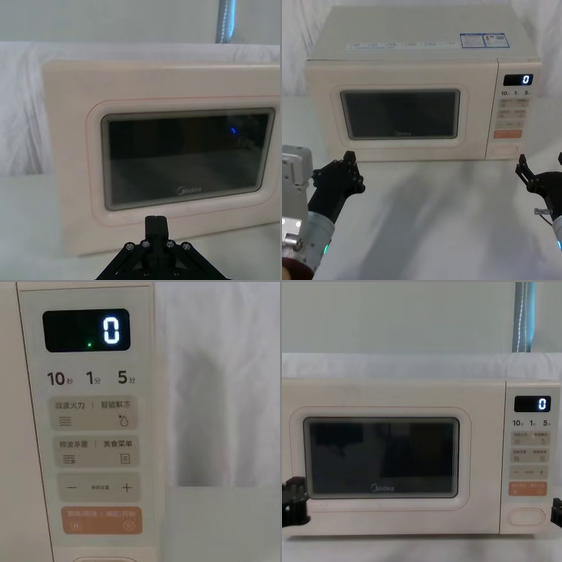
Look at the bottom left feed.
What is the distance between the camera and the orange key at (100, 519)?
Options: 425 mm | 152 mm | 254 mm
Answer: 254 mm
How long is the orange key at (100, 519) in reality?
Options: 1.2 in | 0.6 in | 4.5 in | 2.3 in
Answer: 2.3 in
